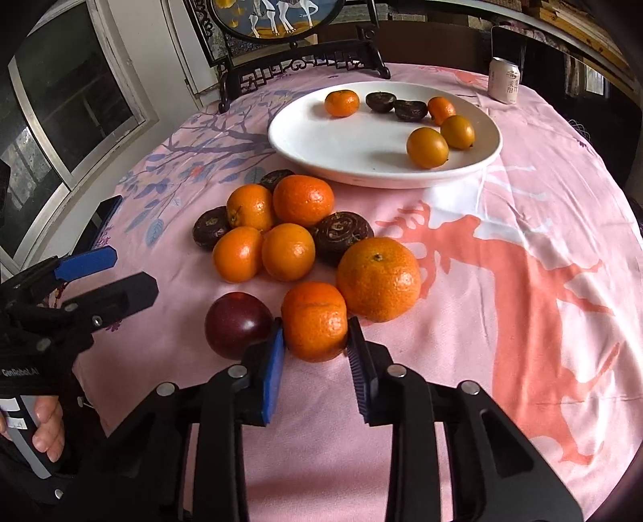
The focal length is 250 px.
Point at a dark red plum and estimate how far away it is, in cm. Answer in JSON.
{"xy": [237, 323], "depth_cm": 11.8}
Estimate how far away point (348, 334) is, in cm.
11.2
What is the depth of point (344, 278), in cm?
12.4
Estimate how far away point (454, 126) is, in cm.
18.9
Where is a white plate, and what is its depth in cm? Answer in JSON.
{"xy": [321, 140], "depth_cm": 25.5}
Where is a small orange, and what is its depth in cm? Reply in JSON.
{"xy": [316, 319], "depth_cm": 10.8}
